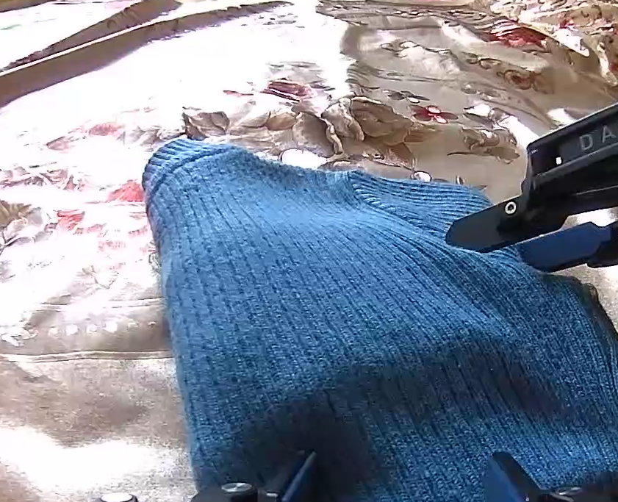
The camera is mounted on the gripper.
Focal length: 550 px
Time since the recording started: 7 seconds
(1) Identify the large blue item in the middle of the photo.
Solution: It is a knitted garment that looks like a sweater.
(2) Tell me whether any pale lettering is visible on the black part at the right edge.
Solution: Yes, there is.
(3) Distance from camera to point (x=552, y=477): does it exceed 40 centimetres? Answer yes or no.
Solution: No.
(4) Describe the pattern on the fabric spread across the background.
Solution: Floral, with red flowers
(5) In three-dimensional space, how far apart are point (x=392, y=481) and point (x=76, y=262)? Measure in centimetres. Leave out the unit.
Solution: 21.1
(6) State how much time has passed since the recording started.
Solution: 7 seconds
